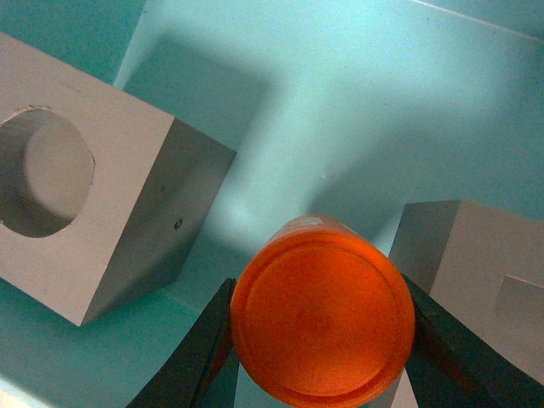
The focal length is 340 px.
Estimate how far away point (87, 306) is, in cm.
13.2
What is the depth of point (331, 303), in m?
0.082
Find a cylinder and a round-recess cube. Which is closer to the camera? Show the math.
Cylinder: pixel (323, 317), depth ≈ 8.3 cm
Round-recess cube: pixel (94, 213), depth ≈ 13.2 cm
Comparison: 8.3 < 13.2
Closer to the camera: cylinder
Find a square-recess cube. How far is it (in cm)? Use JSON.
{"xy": [484, 272], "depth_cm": 11.0}
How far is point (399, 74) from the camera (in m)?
0.194
